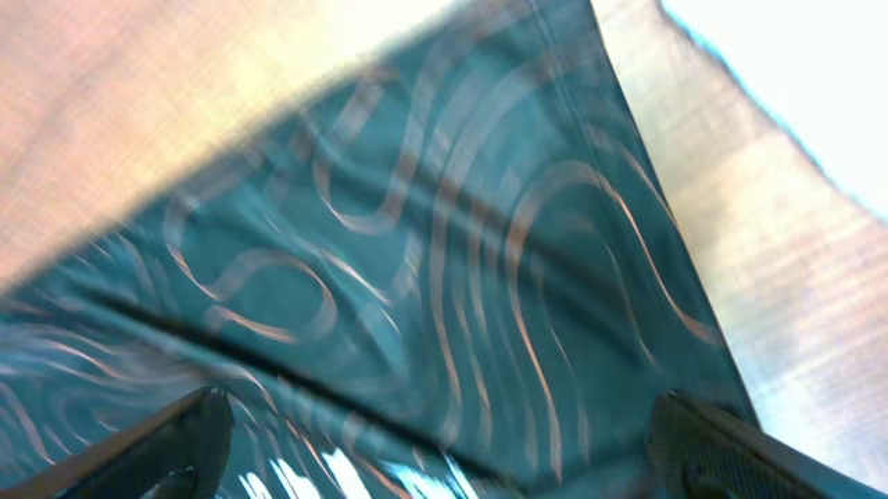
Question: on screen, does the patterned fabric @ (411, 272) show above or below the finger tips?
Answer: Above.

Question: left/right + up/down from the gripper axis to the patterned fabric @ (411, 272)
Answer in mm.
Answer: Left: 13 mm; down: 22 mm.

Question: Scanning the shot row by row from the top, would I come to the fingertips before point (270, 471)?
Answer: Yes.

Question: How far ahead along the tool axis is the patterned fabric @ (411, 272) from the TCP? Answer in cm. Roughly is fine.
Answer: 11 cm.

